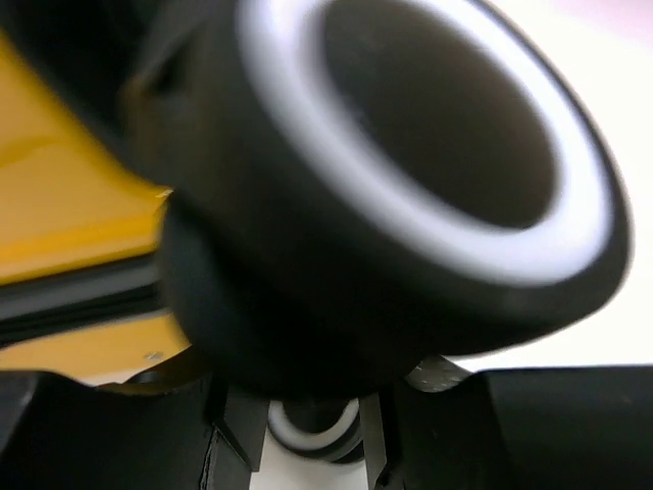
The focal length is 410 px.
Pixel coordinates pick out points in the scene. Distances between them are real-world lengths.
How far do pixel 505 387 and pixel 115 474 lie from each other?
0.04 meters

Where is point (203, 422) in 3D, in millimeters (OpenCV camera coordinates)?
(-19, 27, 60)

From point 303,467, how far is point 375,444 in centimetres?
13.5

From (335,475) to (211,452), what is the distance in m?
0.14

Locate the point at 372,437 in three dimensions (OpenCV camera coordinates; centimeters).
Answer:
(0.9, 3.8, 7.8)

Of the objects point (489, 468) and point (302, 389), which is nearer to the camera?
point (489, 468)

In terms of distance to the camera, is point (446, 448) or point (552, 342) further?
point (552, 342)

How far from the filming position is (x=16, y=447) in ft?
0.10

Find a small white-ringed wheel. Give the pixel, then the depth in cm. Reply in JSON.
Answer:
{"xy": [310, 429], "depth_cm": 19.2}

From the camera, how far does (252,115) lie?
51 millimetres

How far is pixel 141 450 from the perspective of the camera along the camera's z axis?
0.05 metres

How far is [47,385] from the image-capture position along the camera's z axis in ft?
0.10

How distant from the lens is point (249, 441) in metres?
0.09

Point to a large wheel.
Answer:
(408, 184)

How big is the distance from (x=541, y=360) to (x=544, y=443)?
8.35 inches

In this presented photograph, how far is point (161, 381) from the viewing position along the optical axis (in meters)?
0.07

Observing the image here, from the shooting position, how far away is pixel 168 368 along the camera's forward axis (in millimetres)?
78

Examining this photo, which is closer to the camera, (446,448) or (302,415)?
(446,448)

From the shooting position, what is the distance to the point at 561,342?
8.30 inches
